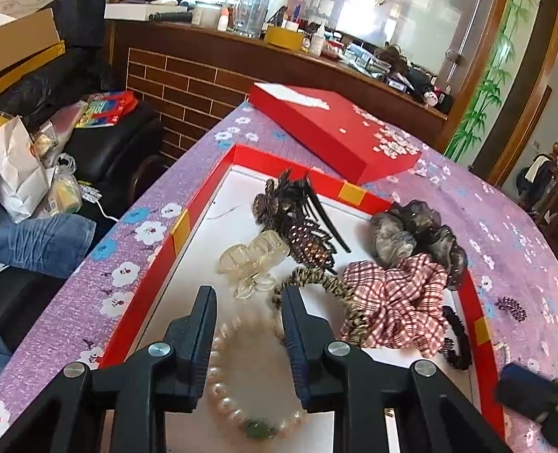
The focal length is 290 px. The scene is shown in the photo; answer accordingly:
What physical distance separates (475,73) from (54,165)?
122.8 centimetres

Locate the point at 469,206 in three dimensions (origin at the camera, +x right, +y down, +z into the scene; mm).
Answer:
(375, -36, 472)

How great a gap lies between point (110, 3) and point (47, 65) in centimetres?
38.4

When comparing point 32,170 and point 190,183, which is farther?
point 32,170

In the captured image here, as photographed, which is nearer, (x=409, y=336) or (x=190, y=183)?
(x=409, y=336)

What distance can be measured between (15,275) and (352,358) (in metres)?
0.666

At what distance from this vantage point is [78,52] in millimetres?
640

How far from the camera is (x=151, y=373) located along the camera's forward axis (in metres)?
0.068

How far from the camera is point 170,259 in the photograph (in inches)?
6.37

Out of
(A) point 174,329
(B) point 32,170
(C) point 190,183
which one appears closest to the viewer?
(A) point 174,329

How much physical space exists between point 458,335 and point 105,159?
843 millimetres

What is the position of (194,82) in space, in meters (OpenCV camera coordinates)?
(-0.255, -0.450, 0.790)

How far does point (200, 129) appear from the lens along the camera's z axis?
0.881 m

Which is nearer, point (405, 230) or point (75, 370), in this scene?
point (75, 370)

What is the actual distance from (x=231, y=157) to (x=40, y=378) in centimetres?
23.5

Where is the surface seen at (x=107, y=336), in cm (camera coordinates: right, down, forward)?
(-9.3, 6.1, 12.9)

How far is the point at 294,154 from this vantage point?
1.207 ft

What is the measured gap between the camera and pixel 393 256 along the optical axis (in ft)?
0.726

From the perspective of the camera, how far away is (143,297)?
0.439 feet

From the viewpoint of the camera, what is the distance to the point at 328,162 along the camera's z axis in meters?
0.370

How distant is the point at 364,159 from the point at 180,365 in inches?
12.56

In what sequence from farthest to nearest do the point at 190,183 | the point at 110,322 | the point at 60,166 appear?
the point at 60,166, the point at 190,183, the point at 110,322

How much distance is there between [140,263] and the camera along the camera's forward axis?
173mm
